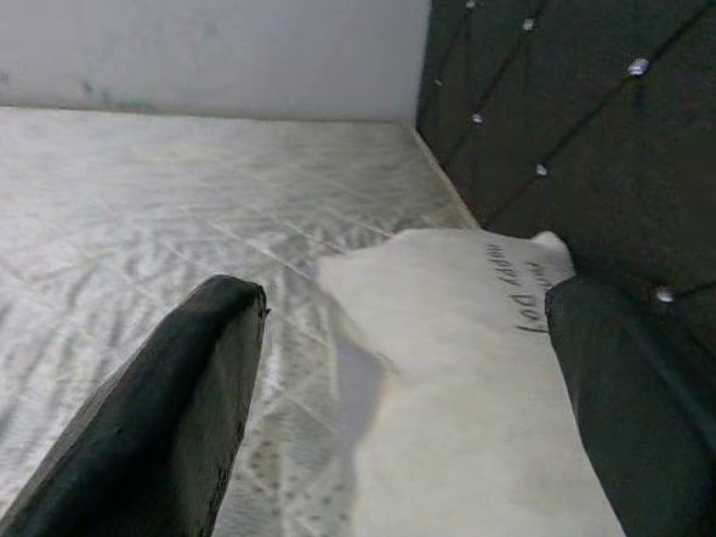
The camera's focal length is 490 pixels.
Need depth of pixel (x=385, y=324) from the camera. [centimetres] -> 47.2
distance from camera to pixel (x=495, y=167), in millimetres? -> 828
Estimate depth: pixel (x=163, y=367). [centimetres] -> 6.8
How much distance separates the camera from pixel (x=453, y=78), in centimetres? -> 101.5
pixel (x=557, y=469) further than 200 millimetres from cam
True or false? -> True
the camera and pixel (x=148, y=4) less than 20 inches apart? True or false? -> False
